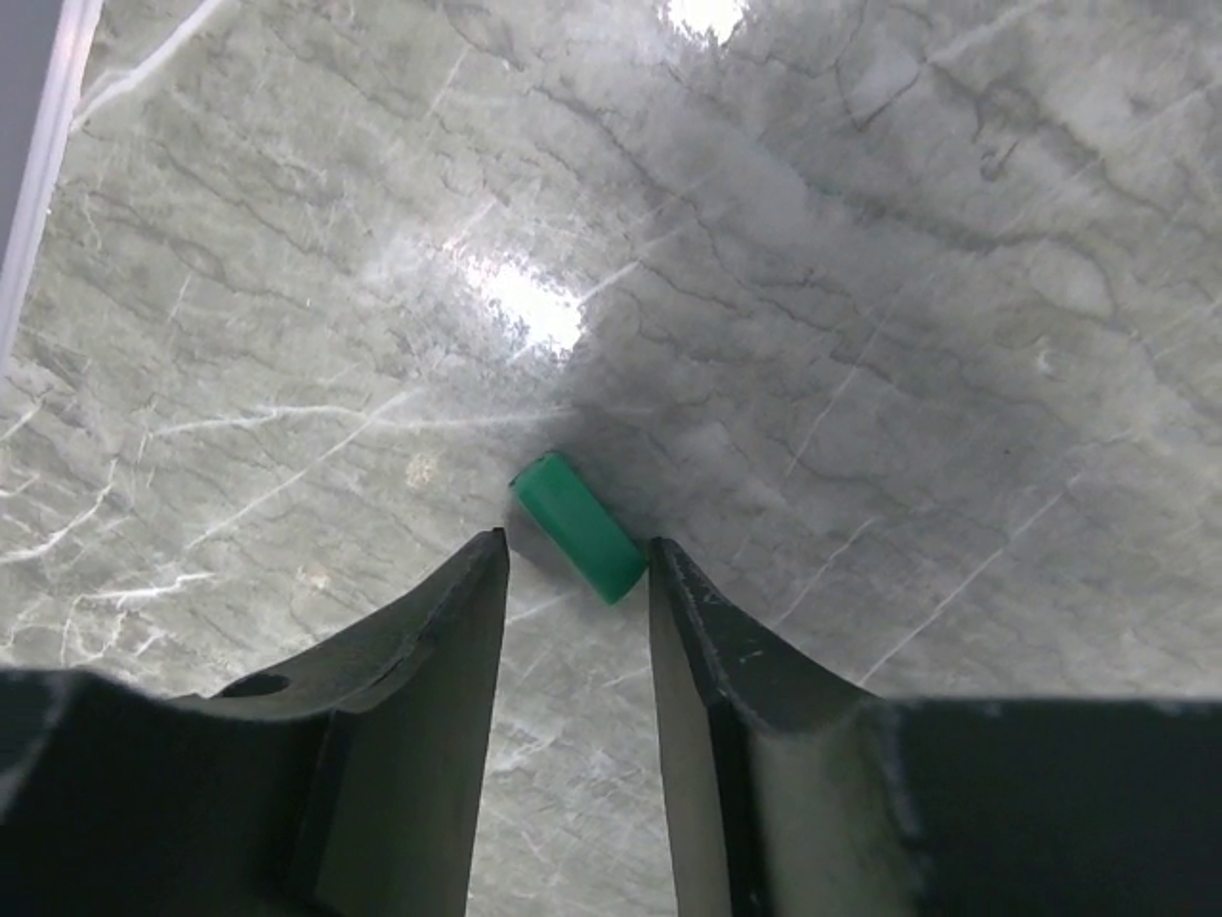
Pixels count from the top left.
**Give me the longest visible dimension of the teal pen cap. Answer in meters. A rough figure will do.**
0.03 metres

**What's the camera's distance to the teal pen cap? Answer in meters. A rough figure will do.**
0.15 metres

